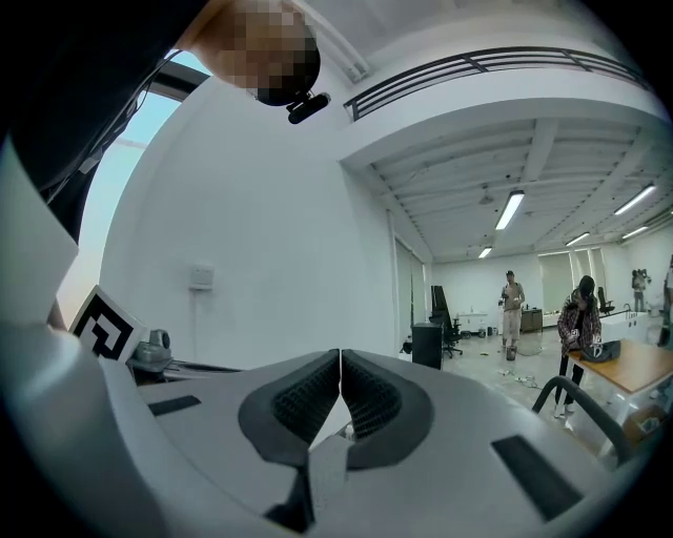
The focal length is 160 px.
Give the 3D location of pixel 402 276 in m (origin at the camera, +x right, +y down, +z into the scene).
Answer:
(1.220, 0.096, 3.035)

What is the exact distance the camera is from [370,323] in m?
1.41

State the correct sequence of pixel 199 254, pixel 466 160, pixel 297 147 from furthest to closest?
1. pixel 466 160
2. pixel 297 147
3. pixel 199 254

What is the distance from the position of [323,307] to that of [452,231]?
3584 mm

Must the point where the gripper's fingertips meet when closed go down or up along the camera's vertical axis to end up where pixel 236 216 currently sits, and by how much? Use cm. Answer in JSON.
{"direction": "up", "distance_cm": 29.0}

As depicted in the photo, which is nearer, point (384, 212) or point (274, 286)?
point (274, 286)

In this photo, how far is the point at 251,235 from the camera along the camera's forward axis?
2.114ft

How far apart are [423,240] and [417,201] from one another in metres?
1.84

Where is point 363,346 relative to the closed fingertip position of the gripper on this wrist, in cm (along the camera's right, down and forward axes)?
(19.9, 58.1, 117.1)

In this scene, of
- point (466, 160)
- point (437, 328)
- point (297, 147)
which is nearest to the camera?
point (297, 147)

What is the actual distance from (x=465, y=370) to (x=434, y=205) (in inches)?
121.10

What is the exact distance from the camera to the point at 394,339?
1895mm

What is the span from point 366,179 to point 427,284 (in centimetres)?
431.4

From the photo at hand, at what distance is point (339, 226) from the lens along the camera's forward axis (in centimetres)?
116.8

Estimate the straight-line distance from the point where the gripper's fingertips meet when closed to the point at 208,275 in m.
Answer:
0.60

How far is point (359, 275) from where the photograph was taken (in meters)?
1.33

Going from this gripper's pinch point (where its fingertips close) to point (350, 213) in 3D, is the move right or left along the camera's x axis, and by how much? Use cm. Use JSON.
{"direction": "right", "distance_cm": 9.3}

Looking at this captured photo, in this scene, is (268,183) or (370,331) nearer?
(268,183)

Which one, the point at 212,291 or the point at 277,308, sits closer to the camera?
the point at 212,291

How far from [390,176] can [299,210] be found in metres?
1.45

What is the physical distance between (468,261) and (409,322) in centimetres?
303.3

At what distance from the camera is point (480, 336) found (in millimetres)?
3859

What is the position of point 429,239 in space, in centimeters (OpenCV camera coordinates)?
(223.4, -83.2, 365.7)

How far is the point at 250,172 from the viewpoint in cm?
64.4

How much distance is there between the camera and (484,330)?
3.83 m

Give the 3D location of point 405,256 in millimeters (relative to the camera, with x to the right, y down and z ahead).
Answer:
(1411, -331, 3321)

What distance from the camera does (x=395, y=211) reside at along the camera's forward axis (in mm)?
2311
